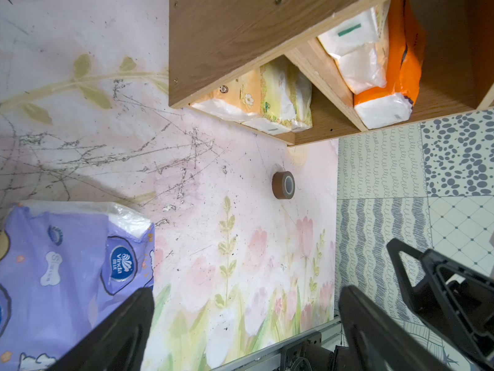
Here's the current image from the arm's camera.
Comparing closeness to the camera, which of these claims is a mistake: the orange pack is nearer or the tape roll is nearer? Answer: the tape roll is nearer
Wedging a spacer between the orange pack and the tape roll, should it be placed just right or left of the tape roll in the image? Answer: right
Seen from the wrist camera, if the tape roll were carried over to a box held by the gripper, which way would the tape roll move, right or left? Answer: left
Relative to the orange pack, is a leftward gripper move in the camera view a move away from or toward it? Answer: away from
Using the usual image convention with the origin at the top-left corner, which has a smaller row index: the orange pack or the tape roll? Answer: the orange pack
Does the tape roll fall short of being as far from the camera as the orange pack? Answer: no
